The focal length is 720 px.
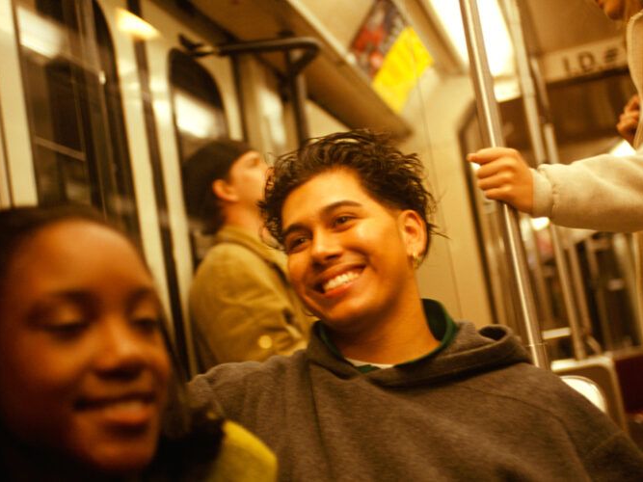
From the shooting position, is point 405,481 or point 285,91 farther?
point 285,91

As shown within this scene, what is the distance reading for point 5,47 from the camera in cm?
181

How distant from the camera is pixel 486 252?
211 centimetres

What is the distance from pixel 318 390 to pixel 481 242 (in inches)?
35.6

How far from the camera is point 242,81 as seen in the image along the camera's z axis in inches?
137

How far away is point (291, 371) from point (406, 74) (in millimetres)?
1821

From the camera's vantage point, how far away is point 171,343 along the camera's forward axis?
1010 mm

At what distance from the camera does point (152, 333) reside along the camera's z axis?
82 centimetres

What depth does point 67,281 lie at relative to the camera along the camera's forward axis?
77 centimetres

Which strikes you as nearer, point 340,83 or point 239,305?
point 239,305

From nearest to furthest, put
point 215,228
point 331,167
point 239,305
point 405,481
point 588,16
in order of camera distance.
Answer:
point 405,481, point 331,167, point 588,16, point 239,305, point 215,228

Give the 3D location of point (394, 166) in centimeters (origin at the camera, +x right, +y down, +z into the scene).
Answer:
(17, -17, 163)

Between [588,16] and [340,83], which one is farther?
[340,83]

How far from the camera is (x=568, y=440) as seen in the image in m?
1.26

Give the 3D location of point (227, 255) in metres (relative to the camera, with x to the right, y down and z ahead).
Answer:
(-0.33, 0.05, 2.57)

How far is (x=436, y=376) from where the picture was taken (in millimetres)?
1361

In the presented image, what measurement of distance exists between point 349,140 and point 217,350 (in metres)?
1.02

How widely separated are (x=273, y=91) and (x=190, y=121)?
82cm

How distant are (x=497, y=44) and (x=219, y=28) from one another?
1.40 m

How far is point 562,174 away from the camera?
56.6 inches

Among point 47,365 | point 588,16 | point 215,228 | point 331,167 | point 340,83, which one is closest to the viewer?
point 47,365

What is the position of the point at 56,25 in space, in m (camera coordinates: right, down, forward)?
(-0.71, -0.58, 1.97)

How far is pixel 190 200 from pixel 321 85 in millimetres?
1301
